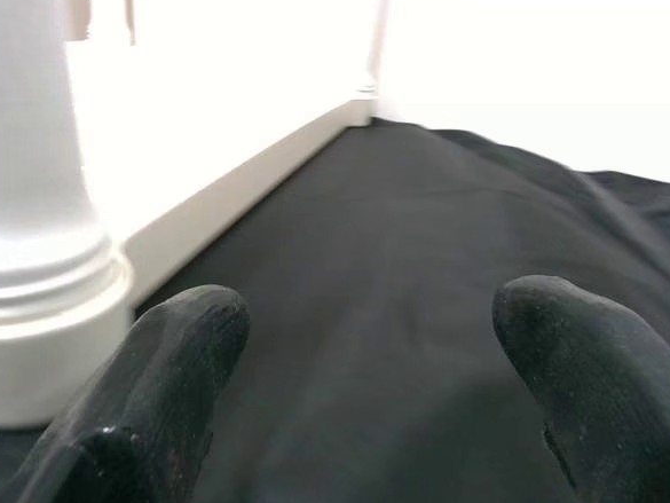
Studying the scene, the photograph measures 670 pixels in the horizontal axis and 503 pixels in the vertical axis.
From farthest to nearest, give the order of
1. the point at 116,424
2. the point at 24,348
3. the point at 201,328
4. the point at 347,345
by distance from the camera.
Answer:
the point at 347,345, the point at 24,348, the point at 201,328, the point at 116,424

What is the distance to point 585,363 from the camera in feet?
0.24

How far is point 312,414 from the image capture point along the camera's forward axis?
0.469 ft

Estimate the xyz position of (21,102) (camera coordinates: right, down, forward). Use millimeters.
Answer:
(-73, -35, 107)

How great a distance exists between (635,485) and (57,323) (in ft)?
0.43

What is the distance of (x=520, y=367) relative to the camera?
93mm

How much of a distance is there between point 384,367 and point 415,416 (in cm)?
2.5

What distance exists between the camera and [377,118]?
581 millimetres

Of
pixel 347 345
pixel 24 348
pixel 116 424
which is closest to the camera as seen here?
pixel 116 424

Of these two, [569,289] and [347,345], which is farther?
[347,345]

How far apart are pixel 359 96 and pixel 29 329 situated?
0.50 m

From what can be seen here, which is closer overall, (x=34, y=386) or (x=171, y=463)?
(x=171, y=463)

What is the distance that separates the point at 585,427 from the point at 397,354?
0.345 feet

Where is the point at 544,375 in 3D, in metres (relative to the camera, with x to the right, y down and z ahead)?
(0.037, 0.022, 0.082)

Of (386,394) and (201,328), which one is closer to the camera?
(201,328)

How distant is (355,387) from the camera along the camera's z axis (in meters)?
0.15

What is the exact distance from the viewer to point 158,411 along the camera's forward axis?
0.205 ft

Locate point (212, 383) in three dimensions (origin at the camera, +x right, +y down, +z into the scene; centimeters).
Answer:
(-2.2, 2.3, 8.1)

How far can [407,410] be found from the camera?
0.15m

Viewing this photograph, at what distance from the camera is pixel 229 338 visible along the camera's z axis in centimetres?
9.1

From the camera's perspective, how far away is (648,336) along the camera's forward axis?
0.232ft

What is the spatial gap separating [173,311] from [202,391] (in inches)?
0.59

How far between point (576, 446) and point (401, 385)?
0.290 feet
